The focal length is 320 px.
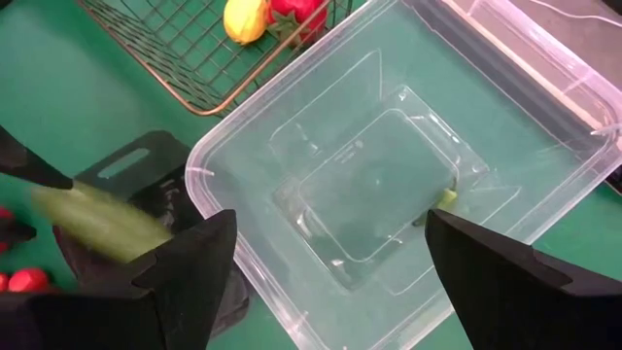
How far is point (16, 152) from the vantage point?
0.210m

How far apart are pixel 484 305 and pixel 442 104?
0.321 meters

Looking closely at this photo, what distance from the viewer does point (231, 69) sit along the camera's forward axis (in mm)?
405

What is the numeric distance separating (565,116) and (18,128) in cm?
67.4

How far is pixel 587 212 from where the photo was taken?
322mm

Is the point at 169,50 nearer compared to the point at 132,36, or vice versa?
the point at 132,36

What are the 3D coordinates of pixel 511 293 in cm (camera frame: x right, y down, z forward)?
(4.5, 2.6, 7.0)

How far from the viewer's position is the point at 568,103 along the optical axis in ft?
0.713

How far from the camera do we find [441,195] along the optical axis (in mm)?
339

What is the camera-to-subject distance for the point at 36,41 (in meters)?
0.455

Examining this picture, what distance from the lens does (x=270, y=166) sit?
12.06 inches

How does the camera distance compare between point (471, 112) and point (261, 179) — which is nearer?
point (261, 179)

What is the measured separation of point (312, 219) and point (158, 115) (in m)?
0.237

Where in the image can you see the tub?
(544,126)

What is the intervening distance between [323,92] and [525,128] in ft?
0.769

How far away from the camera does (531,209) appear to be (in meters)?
0.203

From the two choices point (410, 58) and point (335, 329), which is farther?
point (410, 58)

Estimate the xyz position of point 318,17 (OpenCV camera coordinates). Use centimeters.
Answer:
(0.9, -17.1, 34.6)
